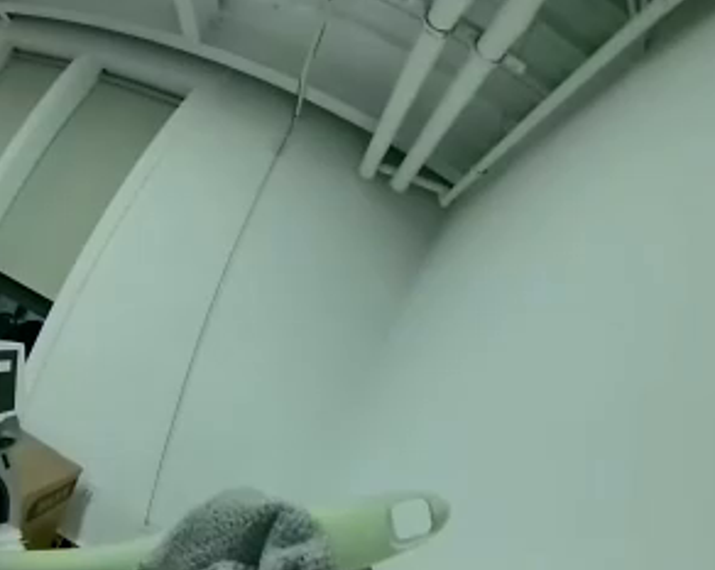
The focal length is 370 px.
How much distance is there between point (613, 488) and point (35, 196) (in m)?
2.76

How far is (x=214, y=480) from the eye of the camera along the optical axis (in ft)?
4.88

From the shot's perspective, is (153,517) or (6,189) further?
(6,189)

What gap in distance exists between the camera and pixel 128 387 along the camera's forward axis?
1514mm

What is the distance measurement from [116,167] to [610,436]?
246.4 cm

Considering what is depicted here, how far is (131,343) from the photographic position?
1574 millimetres

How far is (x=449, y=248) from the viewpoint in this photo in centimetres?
164.4

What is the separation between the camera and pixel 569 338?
1.956 feet

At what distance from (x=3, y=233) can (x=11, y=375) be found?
239.6 cm

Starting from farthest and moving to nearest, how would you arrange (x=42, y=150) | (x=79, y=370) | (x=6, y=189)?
(x=42, y=150) > (x=6, y=189) > (x=79, y=370)

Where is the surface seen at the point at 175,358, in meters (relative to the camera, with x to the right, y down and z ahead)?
(-0.870, 0.315, 1.607)

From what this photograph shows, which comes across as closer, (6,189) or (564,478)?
(564,478)

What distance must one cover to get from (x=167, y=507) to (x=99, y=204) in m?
1.72

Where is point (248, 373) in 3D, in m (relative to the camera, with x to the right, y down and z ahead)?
(-0.518, 0.403, 1.665)

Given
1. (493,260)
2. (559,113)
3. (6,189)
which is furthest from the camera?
(6,189)

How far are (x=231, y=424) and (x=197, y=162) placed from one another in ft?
4.50

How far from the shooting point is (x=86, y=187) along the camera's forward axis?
6.180 feet

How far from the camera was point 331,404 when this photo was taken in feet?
5.59

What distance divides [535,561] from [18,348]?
1.956 ft

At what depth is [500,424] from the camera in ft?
2.01

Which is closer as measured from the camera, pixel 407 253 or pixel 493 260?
pixel 493 260

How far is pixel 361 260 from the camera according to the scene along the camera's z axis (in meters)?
1.93

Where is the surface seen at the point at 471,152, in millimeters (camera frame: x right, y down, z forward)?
(578, -690, 1950)
